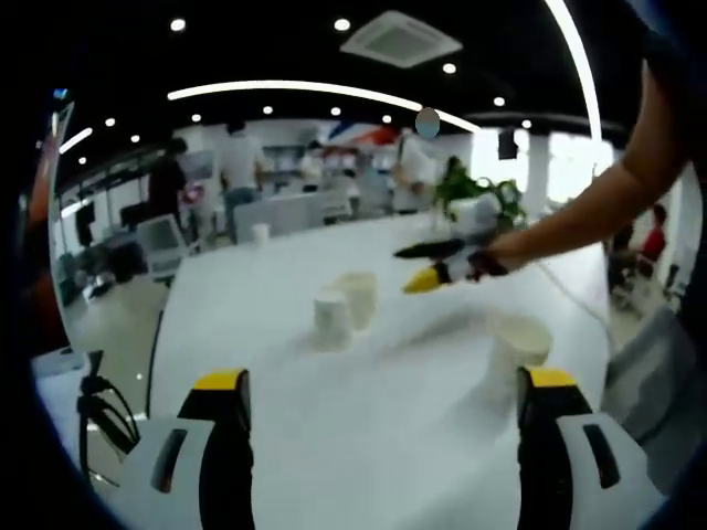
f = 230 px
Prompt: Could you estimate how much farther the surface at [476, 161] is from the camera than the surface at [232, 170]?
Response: 3.60 m.

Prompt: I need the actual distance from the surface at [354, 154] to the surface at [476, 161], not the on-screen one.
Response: 3.25 m.

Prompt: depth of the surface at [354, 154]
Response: 5.28 m.

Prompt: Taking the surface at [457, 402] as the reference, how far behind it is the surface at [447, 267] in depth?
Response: 0.05 m.

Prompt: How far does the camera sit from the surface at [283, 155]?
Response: 4.31 m.

